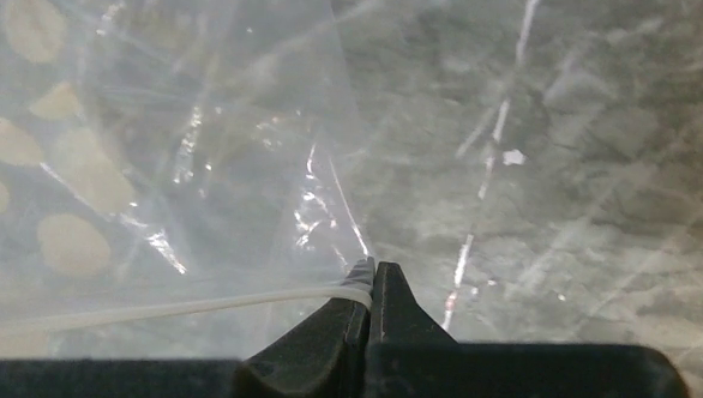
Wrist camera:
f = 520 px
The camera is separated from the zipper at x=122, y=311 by 32.5 centimetres.
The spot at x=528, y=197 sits 20.2 centimetres from the camera.
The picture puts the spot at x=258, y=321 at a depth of 28.1 centimetres.
